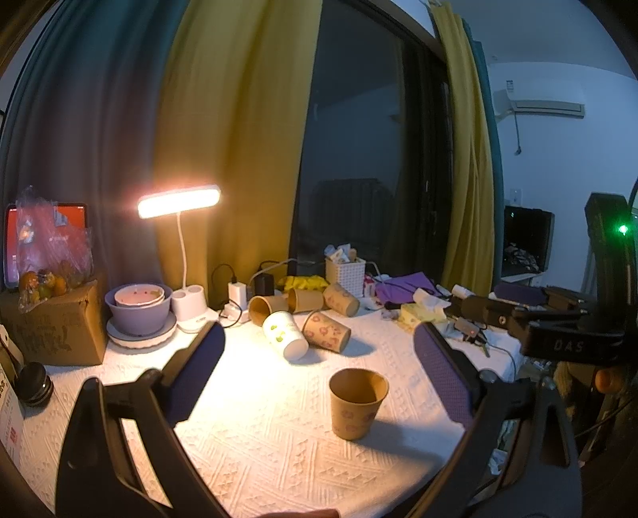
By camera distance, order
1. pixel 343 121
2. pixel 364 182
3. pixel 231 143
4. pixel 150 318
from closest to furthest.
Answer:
pixel 150 318 < pixel 231 143 < pixel 343 121 < pixel 364 182

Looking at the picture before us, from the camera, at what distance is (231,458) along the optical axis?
0.204 meters

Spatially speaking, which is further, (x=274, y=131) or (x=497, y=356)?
(x=274, y=131)

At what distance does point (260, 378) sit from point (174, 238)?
1.157 ft

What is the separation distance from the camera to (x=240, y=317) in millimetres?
554

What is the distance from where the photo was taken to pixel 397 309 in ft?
2.133

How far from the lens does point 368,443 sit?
0.244 meters

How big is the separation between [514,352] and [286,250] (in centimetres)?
66.3

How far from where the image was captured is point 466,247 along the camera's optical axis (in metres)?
1.110

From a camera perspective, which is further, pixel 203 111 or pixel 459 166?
pixel 459 166

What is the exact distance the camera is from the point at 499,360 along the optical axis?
1.251ft

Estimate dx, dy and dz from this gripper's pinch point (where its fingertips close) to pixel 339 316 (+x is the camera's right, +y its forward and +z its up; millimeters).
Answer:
(56, 490, -117)

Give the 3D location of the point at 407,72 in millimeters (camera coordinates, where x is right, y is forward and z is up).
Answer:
(570, 1133, 1178)

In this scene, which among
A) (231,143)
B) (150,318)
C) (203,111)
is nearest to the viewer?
(150,318)

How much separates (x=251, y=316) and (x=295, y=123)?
50.0 centimetres

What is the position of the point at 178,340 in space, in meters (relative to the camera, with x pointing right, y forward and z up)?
(-0.299, 0.440, -0.176)

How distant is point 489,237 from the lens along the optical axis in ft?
3.499

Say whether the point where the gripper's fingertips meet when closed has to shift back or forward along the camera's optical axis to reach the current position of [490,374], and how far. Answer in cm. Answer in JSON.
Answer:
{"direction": "back", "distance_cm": 6.5}

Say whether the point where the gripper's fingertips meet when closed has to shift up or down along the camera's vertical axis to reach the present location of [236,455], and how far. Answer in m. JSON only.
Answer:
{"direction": "down", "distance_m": 0.202}

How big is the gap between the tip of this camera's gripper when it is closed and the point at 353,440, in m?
0.239

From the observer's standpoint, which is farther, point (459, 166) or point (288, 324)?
point (459, 166)

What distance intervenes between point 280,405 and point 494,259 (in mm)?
1269

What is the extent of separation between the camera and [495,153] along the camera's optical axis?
102.5 cm

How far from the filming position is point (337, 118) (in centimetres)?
102.1

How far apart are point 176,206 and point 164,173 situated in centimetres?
13.4

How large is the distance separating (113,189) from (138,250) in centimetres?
15.7

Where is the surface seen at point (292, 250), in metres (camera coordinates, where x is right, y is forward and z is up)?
(-0.075, 0.741, 0.025)
